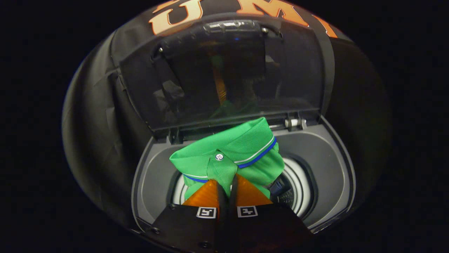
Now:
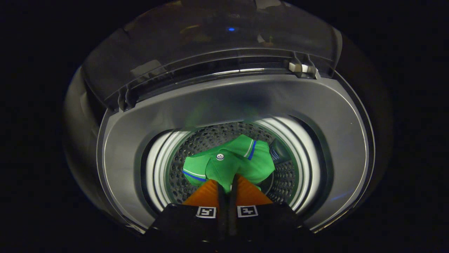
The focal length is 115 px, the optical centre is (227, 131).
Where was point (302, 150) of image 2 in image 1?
[296, 179]
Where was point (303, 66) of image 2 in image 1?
[293, 121]
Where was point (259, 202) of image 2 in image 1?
on the gripper
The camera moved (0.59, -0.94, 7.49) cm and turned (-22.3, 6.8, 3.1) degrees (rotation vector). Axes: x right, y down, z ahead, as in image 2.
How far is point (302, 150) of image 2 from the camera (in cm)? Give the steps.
Match in image 1: (296, 179)
Lens distortion: too large to triangulate
Estimated depth ~ 13.8 cm
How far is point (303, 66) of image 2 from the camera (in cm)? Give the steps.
Match in image 1: (293, 121)
Lens distortion: too large to triangulate
Estimated depth ~ 8.2 cm
